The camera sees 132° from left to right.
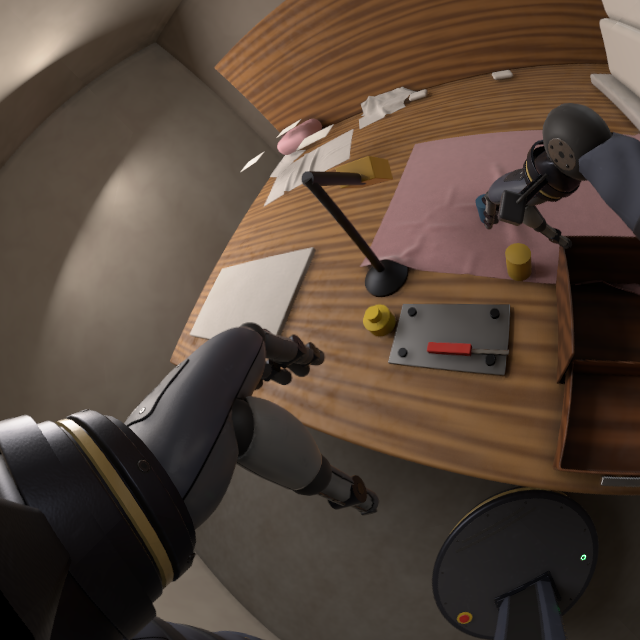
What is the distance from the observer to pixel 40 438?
0.03 meters

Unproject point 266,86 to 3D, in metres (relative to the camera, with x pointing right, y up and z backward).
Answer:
(-0.334, 1.457, -1.275)

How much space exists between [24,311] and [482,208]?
2787 millimetres

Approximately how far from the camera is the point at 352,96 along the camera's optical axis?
1224mm

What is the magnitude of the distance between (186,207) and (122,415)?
2.06 m

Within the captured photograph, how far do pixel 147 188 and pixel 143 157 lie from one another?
339mm

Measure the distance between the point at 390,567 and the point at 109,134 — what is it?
11.972 feet

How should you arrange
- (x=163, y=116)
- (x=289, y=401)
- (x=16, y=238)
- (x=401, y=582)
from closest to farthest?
1. (x=289, y=401)
2. (x=401, y=582)
3. (x=16, y=238)
4. (x=163, y=116)

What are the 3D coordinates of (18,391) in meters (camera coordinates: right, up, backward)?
(-2.415, -0.573, -1.206)

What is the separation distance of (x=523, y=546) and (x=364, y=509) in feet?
2.69

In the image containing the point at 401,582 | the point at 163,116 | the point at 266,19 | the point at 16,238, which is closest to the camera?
the point at 401,582

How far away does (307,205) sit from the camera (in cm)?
105.0

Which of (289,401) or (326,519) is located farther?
(326,519)

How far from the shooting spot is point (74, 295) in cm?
163.0

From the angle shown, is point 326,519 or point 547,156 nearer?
point 547,156

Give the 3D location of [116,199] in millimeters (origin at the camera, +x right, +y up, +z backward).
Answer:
(-1799, 1065, -1823)

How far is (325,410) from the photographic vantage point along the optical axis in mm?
553

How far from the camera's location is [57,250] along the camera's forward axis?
58.15 inches

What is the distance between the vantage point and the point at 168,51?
1763mm

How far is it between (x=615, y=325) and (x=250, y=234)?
1359 millimetres

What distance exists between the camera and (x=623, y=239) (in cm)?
20.6

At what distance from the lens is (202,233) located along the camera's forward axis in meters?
2.52

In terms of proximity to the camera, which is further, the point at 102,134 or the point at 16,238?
the point at 102,134
